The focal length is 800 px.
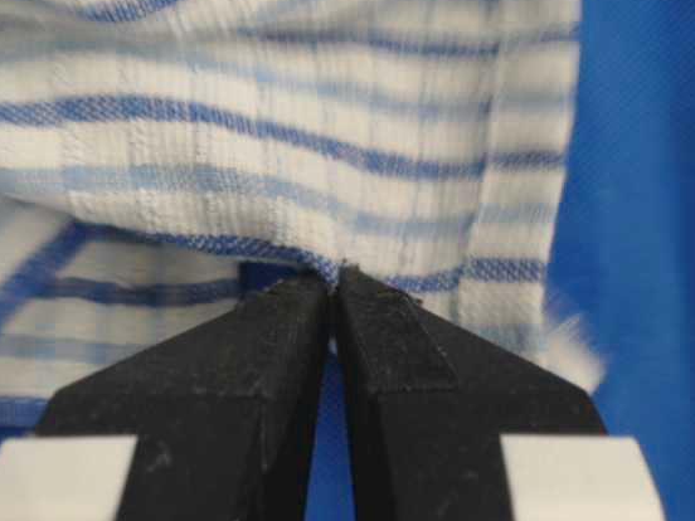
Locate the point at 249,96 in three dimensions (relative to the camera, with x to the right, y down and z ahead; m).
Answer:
(-0.019, -0.031, 0.152)

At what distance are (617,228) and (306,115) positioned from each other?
81mm

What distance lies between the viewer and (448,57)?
0.172 m

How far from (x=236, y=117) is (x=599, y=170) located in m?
0.091

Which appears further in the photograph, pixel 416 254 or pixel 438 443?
pixel 416 254

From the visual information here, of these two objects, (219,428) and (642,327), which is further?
(642,327)

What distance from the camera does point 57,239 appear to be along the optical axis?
0.535 ft

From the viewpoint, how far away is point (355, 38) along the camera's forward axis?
16.7cm

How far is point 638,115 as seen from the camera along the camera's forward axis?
0.193m

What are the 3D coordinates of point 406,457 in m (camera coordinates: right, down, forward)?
(0.006, 0.020, 0.081)

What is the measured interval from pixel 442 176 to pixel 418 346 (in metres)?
0.069

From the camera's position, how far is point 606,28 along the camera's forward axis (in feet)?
0.642

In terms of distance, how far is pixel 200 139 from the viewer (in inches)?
5.65

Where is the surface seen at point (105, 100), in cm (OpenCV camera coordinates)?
(-4.4, -2.9, 14.3)

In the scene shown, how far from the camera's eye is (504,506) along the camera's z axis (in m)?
0.071

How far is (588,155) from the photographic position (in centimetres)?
19.2

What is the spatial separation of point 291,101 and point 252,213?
27 mm

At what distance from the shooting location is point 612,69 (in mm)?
194

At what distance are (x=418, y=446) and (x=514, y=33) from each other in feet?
0.378

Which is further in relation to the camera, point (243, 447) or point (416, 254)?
point (416, 254)
